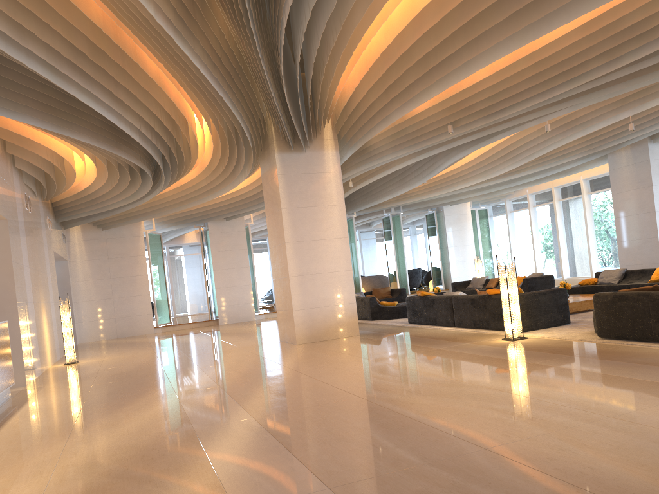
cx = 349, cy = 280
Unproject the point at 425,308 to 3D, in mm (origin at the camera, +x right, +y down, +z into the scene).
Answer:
(1478, 556, 11131)

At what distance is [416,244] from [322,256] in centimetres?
2043

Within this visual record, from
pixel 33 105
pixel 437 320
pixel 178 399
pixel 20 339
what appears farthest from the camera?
pixel 437 320

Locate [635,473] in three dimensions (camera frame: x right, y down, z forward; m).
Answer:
(1.41, 0.95, 2.81)

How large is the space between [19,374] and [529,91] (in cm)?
903

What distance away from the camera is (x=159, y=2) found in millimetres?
4845

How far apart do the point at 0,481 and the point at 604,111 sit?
10945mm

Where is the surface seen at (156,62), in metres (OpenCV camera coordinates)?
(-2.39, -2.70, 7.09)

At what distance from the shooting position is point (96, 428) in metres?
5.21

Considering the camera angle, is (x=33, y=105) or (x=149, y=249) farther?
(x=149, y=249)

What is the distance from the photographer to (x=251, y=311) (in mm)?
19763

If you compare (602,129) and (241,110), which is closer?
(241,110)

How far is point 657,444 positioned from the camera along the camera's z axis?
10.4 ft

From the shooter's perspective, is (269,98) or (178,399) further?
(269,98)

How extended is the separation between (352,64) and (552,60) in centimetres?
279

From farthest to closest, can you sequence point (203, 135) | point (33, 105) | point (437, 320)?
point (203, 135) → point (437, 320) → point (33, 105)

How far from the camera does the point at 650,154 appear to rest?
13734mm

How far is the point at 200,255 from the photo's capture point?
87.6 ft

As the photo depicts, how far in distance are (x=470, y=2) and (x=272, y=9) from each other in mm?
2162

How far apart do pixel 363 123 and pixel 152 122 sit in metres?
3.39

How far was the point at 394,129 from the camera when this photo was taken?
11.2 metres

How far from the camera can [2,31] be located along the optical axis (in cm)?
518

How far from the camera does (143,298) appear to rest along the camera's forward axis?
61.6 ft
